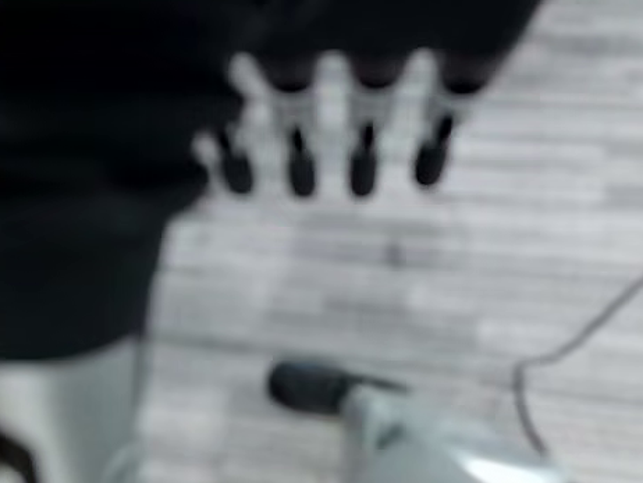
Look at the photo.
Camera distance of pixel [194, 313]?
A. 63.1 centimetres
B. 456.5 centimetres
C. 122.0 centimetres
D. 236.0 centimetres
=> A
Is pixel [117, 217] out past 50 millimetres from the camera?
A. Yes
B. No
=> A
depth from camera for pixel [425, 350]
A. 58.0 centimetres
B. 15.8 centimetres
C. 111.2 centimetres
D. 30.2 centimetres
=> A
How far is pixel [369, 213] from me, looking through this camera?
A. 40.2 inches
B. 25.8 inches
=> B
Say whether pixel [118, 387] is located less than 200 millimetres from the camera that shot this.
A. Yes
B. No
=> A
